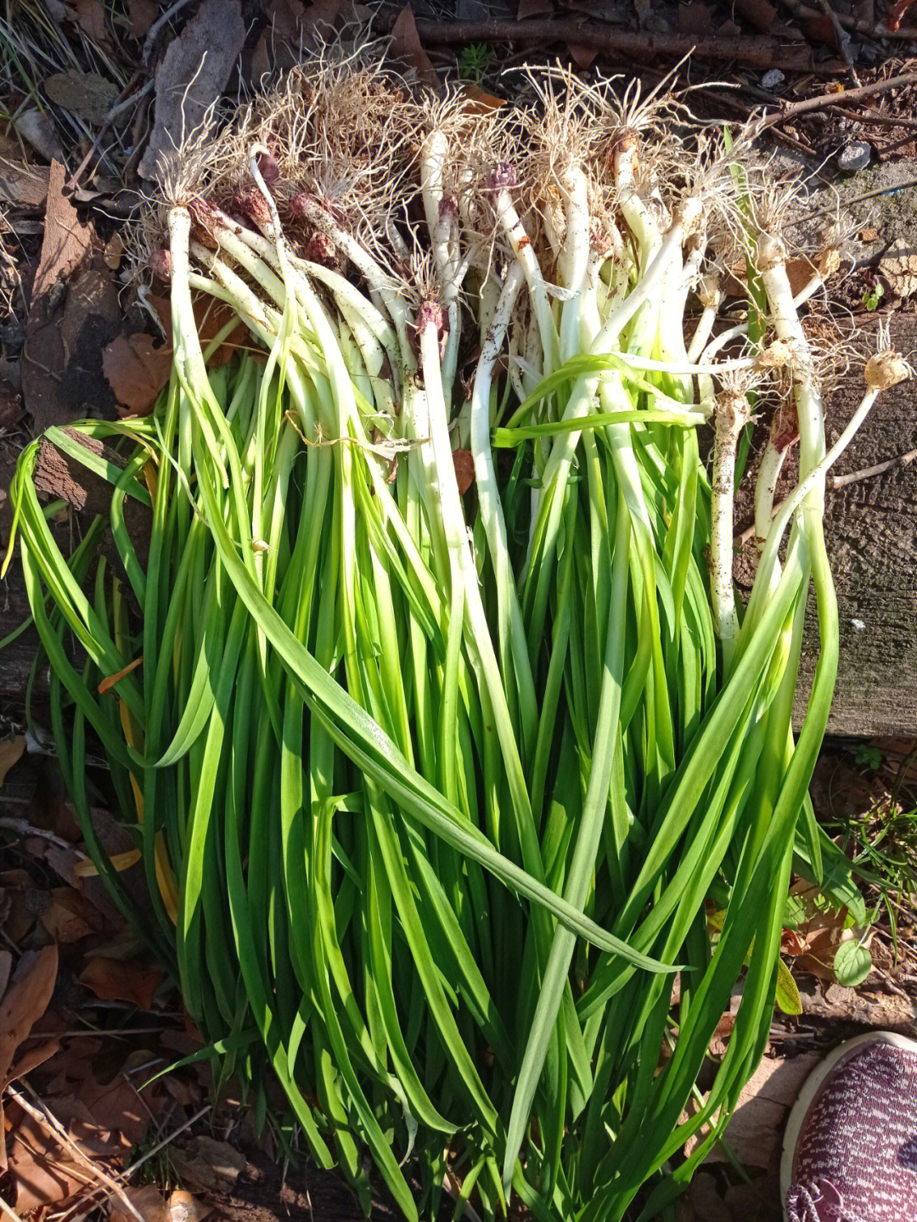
**Question:** Give me the depth of the dry stick located at (626, 41).
**Answer:** ~0.378 meters

**Question:** Give me the depth of the dry leaf located at (762, 1111).
**Answer:** ~0.384 meters

**Question:** Give me the depth of the brown fallen leaf located at (60, 236).
**Answer:** ~0.370 meters

**Question:** Give me the depth of point (138, 101).
**Answer:** ~0.383 meters

**Question:** Give me the depth of point (25, 396).
**Answer:** ~0.357 meters

**Question:** Give me the depth of point (83, 244).
**Answer:** ~0.373 meters

